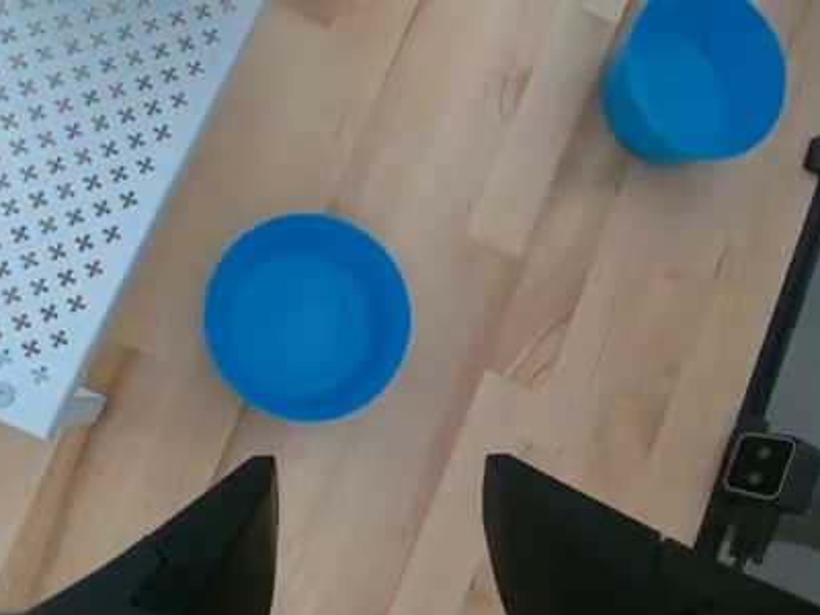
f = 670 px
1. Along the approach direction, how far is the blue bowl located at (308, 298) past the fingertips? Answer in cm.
31.8 cm.
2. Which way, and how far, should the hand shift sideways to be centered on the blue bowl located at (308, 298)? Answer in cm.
Left by 2.2 cm.
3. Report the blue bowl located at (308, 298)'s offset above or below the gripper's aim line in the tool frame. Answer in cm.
Down by 4.3 cm.
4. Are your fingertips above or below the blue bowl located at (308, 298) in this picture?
Below.
